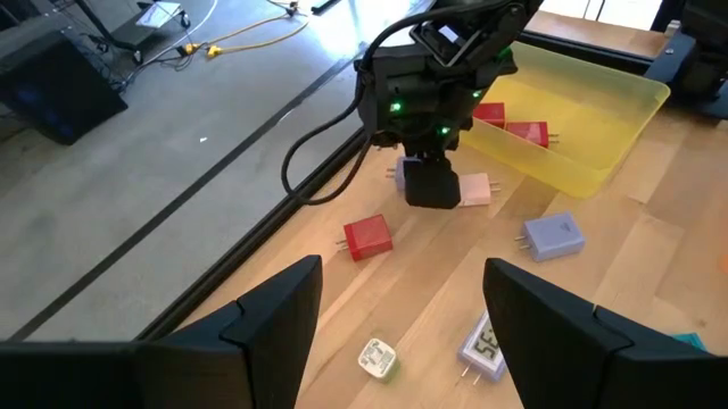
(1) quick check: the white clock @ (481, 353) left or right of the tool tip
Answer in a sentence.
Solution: To line up with the white clock @ (481, 353), the gripper must shift right.
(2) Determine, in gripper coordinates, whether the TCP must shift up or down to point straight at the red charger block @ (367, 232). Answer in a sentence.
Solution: In gripper coordinates, pointing straight at the red charger block @ (367, 232) requires the gripper to move down.
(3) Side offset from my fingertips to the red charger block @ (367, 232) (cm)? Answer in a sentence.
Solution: The side offset from the fingertips to the red charger block @ (367, 232) works out to 1.1 centimetres to the left.
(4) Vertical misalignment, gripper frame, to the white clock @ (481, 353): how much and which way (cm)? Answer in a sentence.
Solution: Seen from the wrist camera, the white clock @ (481, 353) sits off the gripper axis vertically, at 19.8 centimetres down.
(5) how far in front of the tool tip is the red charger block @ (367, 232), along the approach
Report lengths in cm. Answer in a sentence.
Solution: The remaining forward travel before the fingers are even with the red charger block @ (367, 232) is 34.1 centimetres.
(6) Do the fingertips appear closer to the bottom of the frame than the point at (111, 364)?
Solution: No.
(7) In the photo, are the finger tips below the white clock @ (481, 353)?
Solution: No.
